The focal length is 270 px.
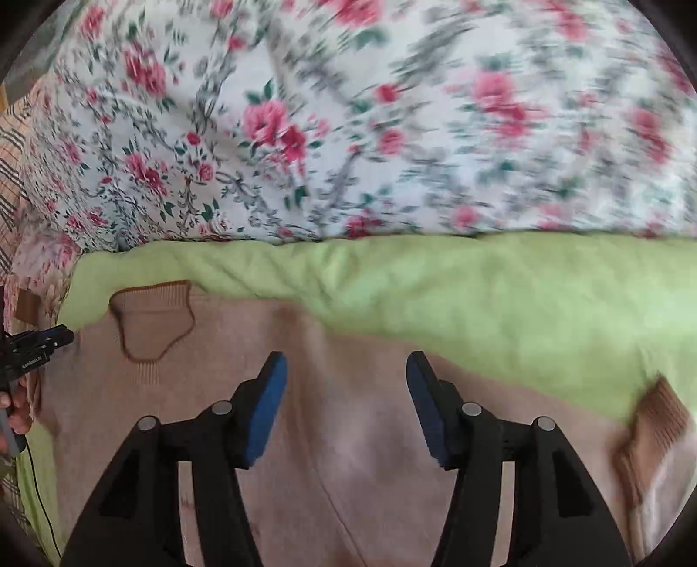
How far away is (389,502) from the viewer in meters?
0.14

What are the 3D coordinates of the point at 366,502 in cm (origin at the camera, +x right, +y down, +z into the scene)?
(1.5, 15.4, 14.8)

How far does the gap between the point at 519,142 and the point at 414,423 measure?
0.24m

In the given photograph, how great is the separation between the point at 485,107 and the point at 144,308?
433mm

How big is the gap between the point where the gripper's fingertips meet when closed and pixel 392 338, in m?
0.08

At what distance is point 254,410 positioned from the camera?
0.259 ft

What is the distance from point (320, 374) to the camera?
20.7 cm

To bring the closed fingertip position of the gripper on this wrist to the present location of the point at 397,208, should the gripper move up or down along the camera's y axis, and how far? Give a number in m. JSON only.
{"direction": "up", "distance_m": 0.107}

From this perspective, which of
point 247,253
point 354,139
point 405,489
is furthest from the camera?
point 247,253

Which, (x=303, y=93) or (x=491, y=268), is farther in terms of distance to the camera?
(x=491, y=268)

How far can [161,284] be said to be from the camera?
0.934ft

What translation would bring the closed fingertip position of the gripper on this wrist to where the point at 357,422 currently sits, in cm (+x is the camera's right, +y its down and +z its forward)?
(0.8, 6.3, 5.4)

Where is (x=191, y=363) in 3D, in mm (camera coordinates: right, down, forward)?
(-159, 77, 239)

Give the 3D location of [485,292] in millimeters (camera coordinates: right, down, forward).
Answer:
(111, 4, 192)

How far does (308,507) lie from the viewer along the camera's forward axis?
0.489ft

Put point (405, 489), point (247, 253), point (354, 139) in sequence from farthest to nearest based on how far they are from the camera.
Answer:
point (247, 253), point (354, 139), point (405, 489)

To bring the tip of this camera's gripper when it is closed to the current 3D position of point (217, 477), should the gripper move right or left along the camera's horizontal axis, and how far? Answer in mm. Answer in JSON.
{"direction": "left", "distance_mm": 33}

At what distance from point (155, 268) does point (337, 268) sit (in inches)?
10.36

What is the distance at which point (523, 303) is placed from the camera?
18.0 cm

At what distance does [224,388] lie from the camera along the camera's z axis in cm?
22.1

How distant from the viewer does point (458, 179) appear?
0.653ft

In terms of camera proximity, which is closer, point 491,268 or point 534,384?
point 534,384

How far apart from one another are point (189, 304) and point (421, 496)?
290 mm

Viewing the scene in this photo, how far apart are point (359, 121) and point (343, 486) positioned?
0.914 ft

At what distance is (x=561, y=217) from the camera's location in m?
0.20

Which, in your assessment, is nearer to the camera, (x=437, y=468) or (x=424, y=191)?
(x=437, y=468)

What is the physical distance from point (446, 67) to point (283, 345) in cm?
26.6
